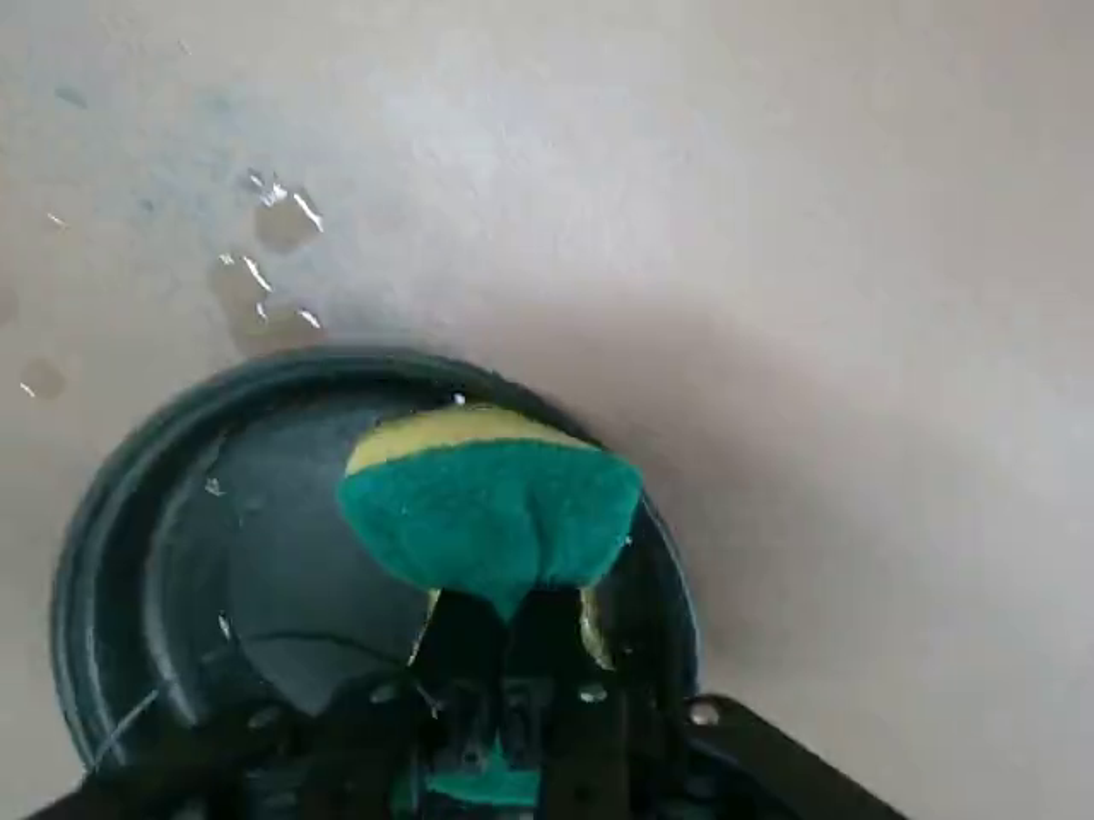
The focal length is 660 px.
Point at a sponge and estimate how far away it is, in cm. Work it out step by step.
Position in the image: (493, 511)
Edge pixels: (451, 589), (520, 416)
Span in the image = sqrt((520 - 451)^2 + (589 - 416)^2) = 186 px
True span ≈ 4.0 cm
Depth = focal length * true span / span in the image = 660 * 4.0 / 186 = 14.2 cm
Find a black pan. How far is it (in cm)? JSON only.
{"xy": [289, 547], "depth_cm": 18.7}
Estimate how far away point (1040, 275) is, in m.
0.164
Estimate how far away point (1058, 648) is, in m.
0.183
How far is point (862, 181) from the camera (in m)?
0.163
